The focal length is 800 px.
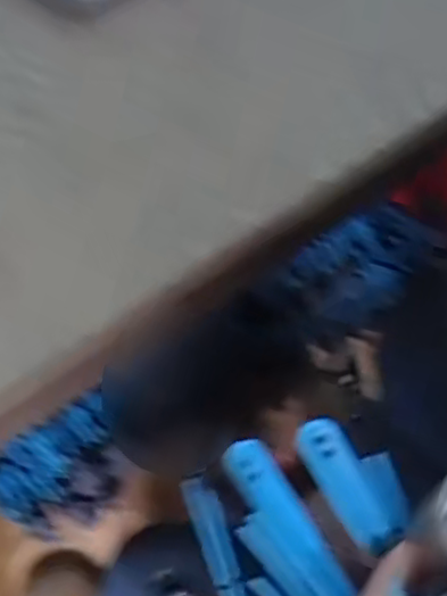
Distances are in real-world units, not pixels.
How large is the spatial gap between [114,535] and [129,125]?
1.877 ft

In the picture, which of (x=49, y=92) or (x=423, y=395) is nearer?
(x=49, y=92)

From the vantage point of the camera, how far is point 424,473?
587mm

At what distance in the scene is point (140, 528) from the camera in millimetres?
820

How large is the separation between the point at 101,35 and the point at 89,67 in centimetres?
2.2

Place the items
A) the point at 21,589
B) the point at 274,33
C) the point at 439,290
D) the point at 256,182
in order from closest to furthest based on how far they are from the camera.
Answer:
the point at 256,182, the point at 274,33, the point at 439,290, the point at 21,589

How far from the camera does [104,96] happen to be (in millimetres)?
369

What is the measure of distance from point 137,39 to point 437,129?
0.148m

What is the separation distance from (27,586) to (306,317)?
1.350 ft

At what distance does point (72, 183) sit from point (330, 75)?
0.130 meters

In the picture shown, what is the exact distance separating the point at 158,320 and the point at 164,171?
0.217 ft

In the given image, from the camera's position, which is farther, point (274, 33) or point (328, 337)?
point (328, 337)

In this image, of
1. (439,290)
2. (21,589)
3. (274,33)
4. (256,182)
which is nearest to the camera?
(256,182)

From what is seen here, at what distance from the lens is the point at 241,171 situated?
13.59 inches

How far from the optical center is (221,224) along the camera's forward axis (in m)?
0.337

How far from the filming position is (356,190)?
354 millimetres

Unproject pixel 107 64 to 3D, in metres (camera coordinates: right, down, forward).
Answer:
(-0.055, -0.110, 0.382)

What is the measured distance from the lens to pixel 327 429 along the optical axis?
22.6cm

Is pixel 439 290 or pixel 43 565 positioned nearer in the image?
pixel 439 290

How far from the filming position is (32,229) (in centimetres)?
33.6

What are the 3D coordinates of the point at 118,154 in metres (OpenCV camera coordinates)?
(-0.046, -0.062, 0.351)

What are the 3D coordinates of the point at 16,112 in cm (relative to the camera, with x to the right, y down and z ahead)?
(-9.4, -8.4, 36.8)

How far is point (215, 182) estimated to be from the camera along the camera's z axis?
34.3cm
